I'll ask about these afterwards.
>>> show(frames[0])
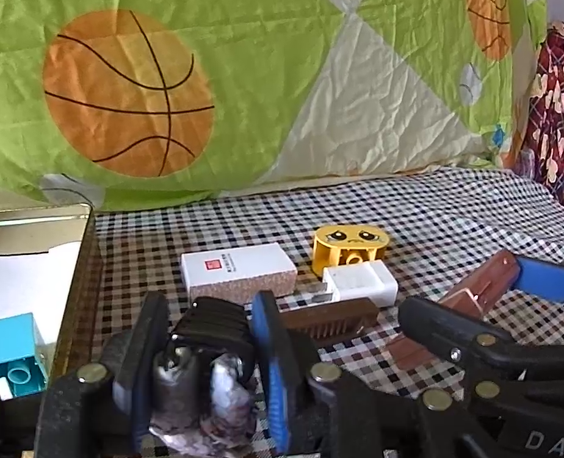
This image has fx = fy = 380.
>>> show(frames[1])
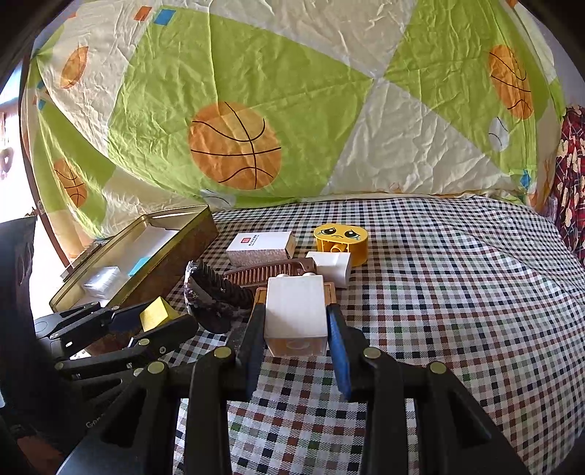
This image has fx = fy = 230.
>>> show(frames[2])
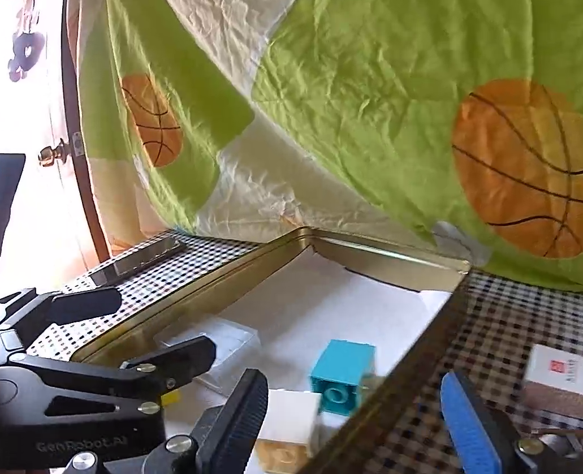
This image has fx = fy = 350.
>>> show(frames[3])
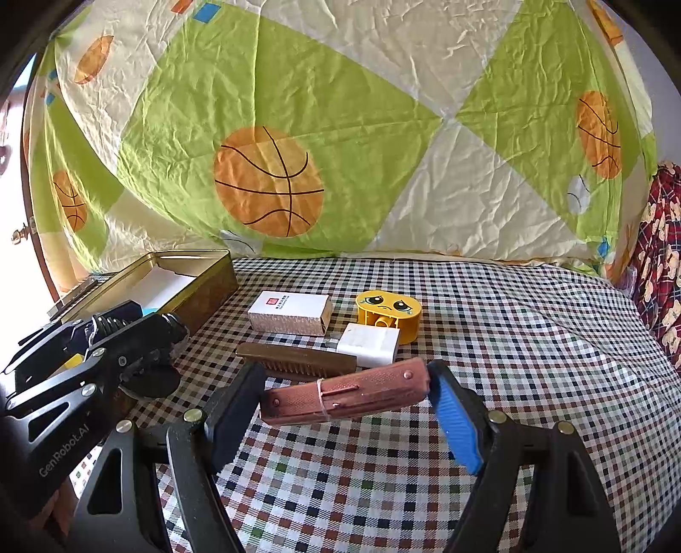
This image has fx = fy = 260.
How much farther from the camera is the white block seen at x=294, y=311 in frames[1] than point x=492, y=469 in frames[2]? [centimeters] 5.5
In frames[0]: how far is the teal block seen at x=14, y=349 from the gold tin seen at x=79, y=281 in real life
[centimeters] 6.1
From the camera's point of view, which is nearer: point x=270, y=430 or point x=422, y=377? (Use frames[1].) point x=422, y=377
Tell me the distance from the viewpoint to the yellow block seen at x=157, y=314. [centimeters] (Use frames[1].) 13.6
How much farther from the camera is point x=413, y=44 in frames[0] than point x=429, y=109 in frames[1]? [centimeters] 16.2
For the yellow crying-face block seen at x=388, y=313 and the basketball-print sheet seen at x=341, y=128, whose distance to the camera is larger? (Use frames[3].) basketball-print sheet
